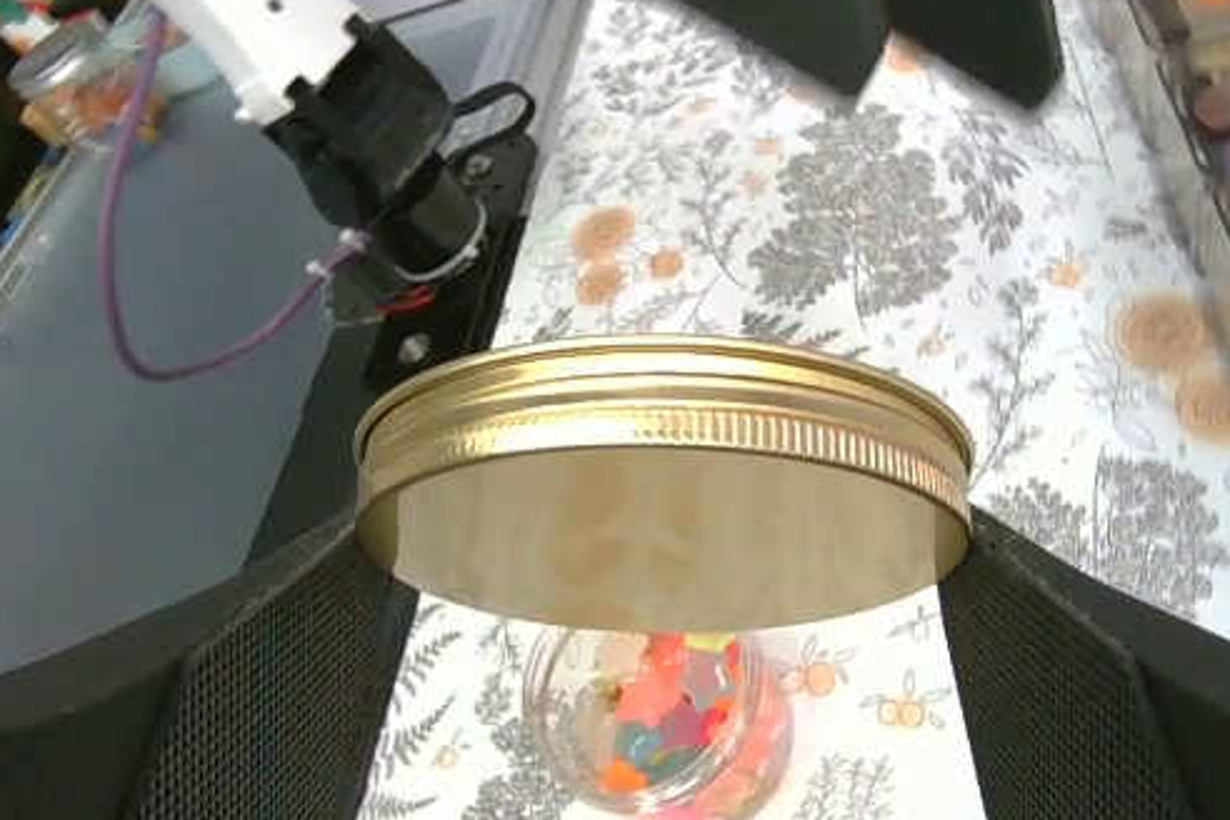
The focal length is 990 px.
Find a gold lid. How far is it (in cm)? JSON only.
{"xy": [638, 483], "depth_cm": 11.5}
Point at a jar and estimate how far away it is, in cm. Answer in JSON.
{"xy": [666, 728], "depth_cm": 34.0}
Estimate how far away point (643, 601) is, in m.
0.148
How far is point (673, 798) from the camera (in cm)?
32.3
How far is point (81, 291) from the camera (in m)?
0.773
